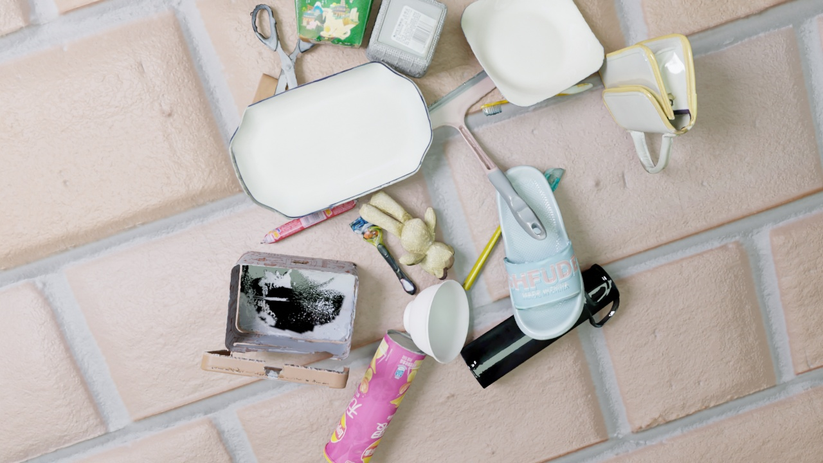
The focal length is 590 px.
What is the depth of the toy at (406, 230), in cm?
83.8
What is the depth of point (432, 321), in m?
0.822
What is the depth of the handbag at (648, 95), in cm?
77.9
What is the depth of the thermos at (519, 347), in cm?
87.5
